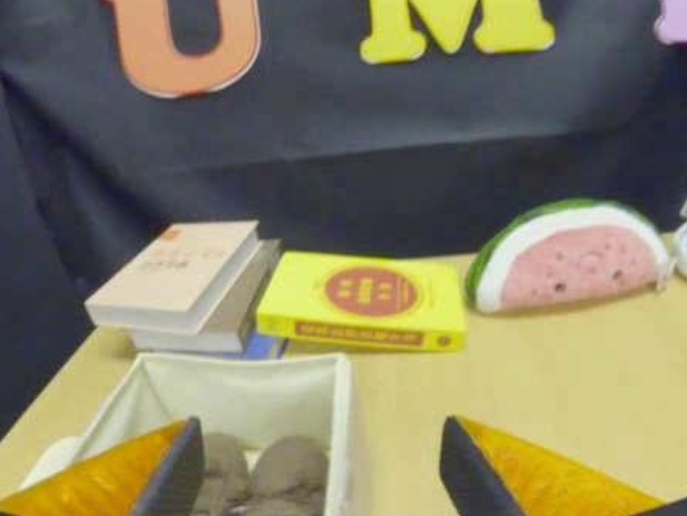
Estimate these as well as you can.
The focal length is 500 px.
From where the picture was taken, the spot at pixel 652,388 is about 481 millimeters away.
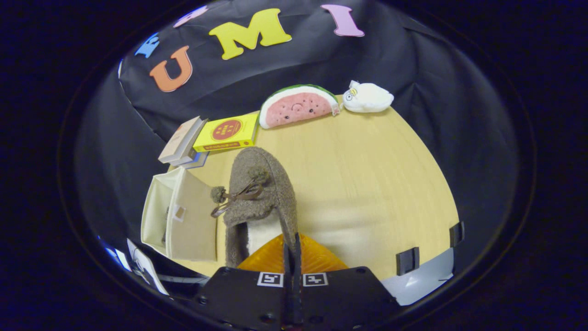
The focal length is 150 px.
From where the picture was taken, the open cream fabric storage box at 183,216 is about 242 millimeters away.
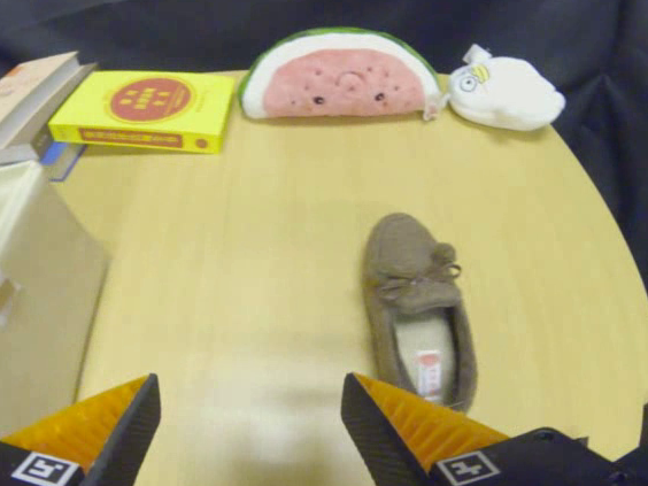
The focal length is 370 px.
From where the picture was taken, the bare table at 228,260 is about 382 millimeters away.
